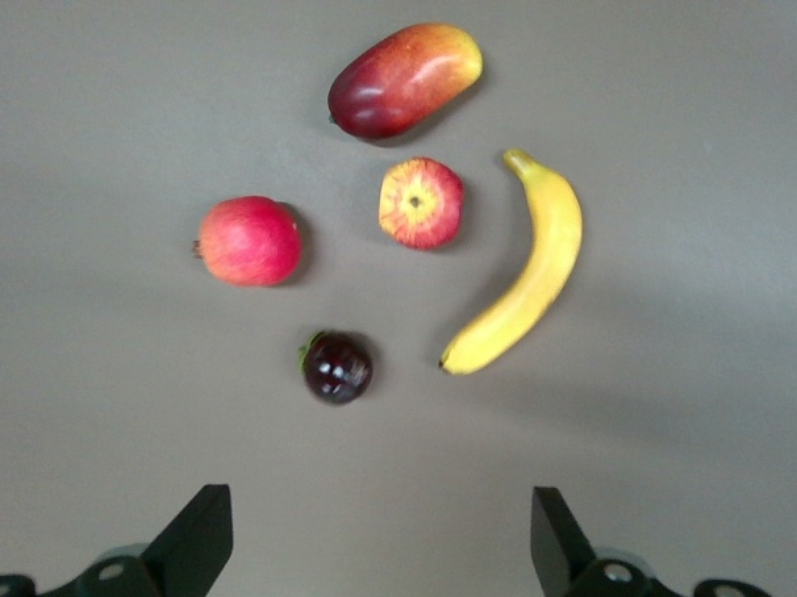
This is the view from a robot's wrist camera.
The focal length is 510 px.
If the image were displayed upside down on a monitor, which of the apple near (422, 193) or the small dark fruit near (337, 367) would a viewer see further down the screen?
the apple

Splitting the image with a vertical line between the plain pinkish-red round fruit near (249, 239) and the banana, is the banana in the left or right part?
right

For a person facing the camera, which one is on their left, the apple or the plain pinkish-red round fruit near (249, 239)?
the apple

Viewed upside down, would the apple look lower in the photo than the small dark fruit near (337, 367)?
yes

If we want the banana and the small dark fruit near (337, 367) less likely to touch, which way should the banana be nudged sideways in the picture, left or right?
right

